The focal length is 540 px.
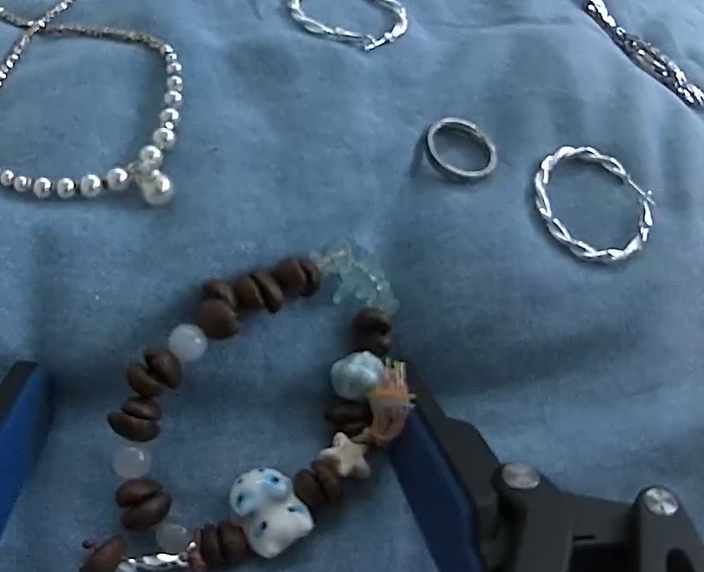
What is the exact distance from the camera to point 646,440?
11.7 cm

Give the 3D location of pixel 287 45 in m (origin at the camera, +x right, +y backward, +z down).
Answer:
(-0.017, -0.146, -0.071)

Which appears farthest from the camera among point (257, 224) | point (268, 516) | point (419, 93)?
point (419, 93)

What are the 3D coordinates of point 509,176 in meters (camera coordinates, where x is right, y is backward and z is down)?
(0.045, -0.142, -0.028)

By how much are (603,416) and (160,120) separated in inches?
5.24

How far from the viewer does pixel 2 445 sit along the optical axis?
0.238 ft

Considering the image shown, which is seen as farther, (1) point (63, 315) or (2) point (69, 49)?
(2) point (69, 49)

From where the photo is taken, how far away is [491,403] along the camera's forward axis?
113 mm

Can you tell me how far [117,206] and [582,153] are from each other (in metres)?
0.135

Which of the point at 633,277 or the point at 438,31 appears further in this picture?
the point at 438,31

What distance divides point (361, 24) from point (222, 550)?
6.00 inches

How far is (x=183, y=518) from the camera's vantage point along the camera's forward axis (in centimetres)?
8.9

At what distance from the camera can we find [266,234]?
118mm

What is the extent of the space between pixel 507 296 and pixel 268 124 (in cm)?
7.3

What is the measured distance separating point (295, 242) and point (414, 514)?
0.063m

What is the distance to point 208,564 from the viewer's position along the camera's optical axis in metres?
0.087

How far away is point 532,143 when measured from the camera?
0.150 metres

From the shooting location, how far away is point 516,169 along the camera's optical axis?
144 millimetres

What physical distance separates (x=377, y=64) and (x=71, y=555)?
0.487 feet

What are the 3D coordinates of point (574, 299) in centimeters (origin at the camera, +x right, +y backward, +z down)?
(5.8, -12.9, 0.5)

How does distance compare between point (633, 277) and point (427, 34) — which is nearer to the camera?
point (633, 277)

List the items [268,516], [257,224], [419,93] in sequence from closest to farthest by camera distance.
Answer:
1. [268,516]
2. [257,224]
3. [419,93]

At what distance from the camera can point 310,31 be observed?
151 millimetres
